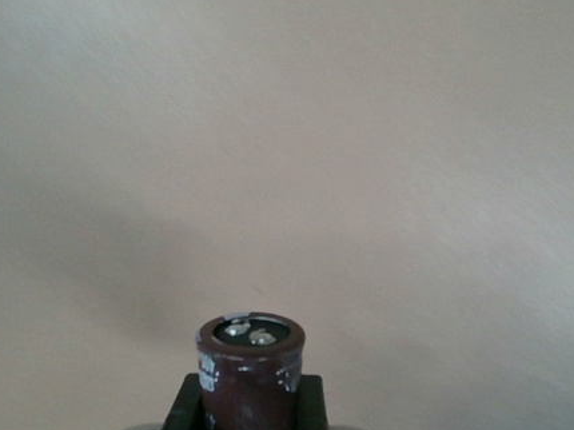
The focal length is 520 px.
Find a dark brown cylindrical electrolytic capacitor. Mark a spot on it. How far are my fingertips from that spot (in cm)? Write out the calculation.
Where the fingertips would meet: pixel (252, 423), depth ≈ 16.4 cm
Dark brown cylindrical electrolytic capacitor: pixel (248, 415), depth ≈ 12.9 cm
Ahead = object depth - fingertip depth = 12.9 - 16.4 = -3.5 cm
Right of the fingertips ≈ 0.1 cm
Down from the fingertips ≈ -1.5 cm
Distance = √(ahead² + right² + down²) = √((-3.5)² + 0.1² + (-1.5)²) = 3.8 cm
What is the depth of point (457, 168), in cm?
24.8
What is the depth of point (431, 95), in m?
0.243
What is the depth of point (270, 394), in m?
0.130
